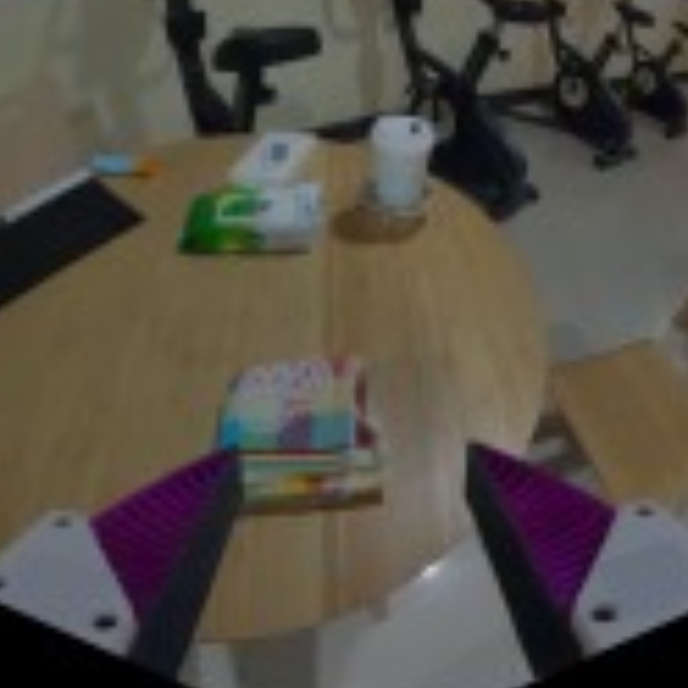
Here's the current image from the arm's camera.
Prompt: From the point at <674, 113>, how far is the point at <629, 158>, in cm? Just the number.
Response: 112.9

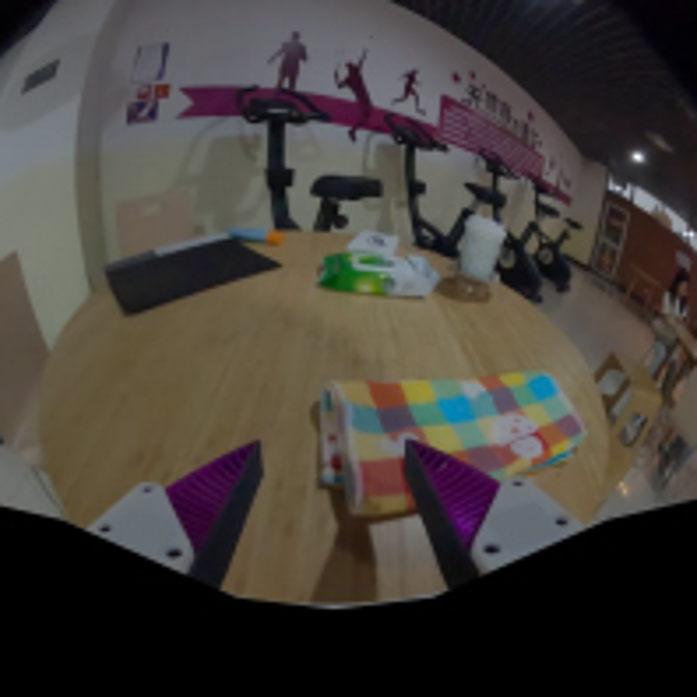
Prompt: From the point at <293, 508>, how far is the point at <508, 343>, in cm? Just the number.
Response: 40.9

